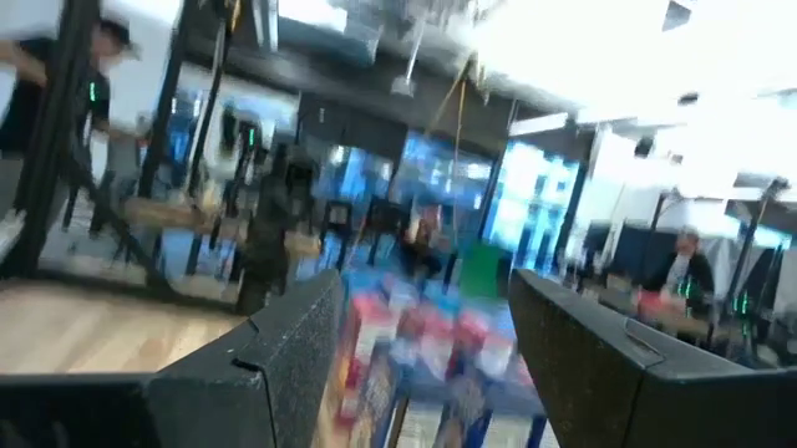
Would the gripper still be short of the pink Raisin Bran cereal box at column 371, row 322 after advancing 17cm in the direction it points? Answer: yes
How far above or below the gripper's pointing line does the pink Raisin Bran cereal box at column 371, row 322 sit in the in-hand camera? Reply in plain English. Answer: Moving 17.9cm down aligns it.
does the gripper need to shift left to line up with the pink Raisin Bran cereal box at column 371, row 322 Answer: yes
